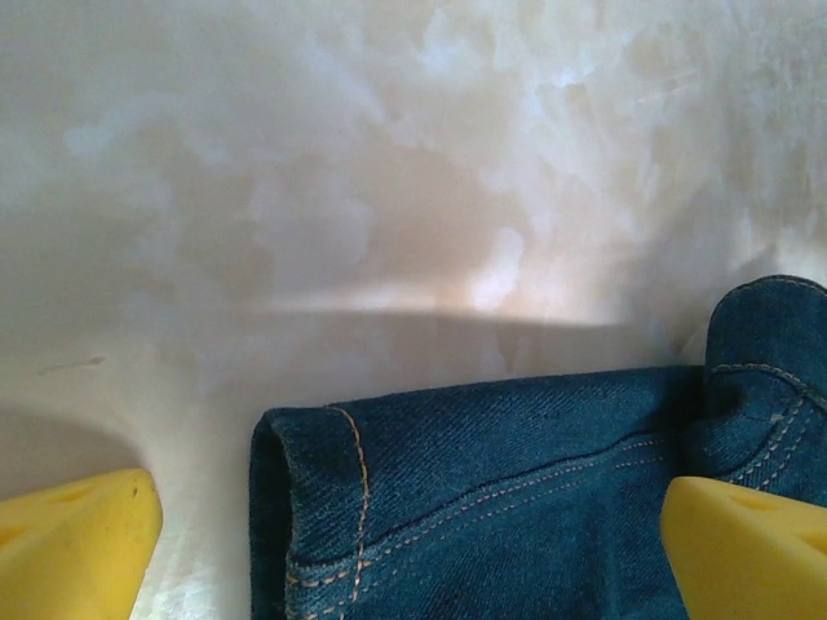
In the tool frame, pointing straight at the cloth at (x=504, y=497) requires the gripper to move down.
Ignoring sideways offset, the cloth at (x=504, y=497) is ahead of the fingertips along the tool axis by 0.021 meters.
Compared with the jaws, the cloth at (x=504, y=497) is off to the right.
